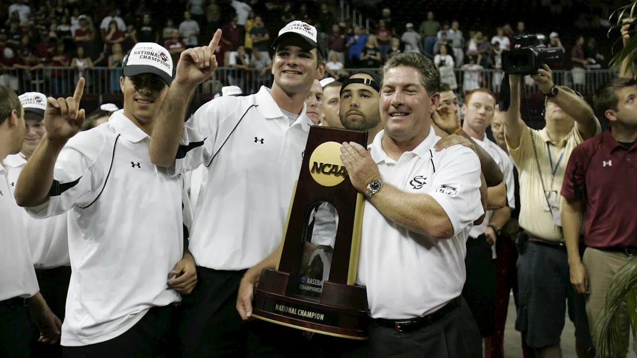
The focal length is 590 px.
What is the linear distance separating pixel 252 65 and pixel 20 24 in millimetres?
5558

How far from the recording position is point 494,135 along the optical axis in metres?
6.08

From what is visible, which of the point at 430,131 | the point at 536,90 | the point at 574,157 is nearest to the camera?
the point at 430,131

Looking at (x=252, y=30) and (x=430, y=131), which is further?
(x=252, y=30)

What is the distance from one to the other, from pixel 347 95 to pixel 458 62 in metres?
12.3

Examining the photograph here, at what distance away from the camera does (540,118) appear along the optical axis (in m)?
12.4

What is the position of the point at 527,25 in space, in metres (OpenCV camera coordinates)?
(6.47, -4.76, 18.28)

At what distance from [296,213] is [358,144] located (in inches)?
14.9

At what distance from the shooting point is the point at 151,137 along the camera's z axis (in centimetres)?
258

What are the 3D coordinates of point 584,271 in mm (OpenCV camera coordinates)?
(1778, 617, 3939)

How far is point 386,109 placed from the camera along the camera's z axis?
99.7 inches

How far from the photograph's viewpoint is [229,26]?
14.3 metres

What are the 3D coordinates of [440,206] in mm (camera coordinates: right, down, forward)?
(474, 106, 2295)

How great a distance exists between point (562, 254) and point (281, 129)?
8.23 feet

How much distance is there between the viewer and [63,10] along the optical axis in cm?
1448

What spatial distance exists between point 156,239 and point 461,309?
1352 millimetres

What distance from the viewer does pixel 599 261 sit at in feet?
12.7

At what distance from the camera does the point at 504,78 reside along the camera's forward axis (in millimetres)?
3863

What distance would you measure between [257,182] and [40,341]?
1750 millimetres

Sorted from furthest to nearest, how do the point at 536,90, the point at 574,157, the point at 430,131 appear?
the point at 536,90 → the point at 574,157 → the point at 430,131

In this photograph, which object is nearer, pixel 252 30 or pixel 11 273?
pixel 11 273

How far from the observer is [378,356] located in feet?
7.74

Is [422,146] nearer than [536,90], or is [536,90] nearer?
[422,146]
